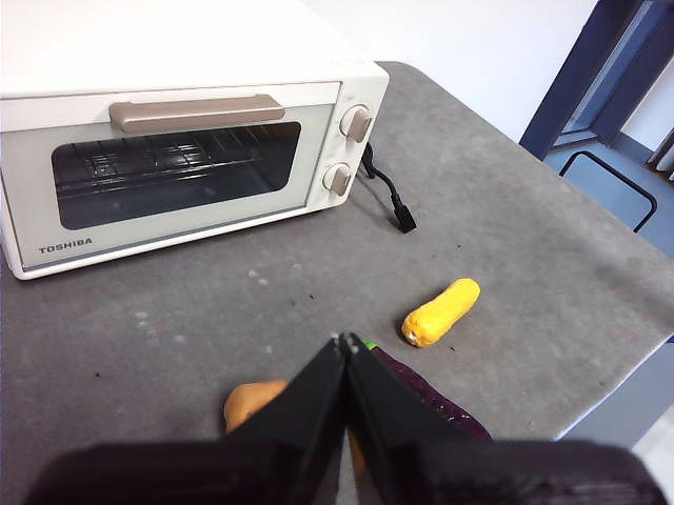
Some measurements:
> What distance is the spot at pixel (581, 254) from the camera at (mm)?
734 millimeters.
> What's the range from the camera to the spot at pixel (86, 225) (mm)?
414 millimeters.
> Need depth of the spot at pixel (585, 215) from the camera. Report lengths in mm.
822 millimeters.
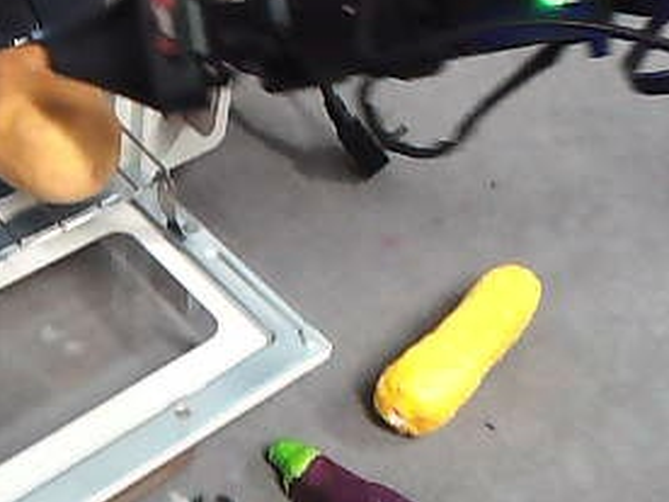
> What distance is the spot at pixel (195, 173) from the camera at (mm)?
667 millimeters.
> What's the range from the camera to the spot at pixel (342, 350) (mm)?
594 millimeters.
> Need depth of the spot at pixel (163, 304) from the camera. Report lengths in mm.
593 millimeters.
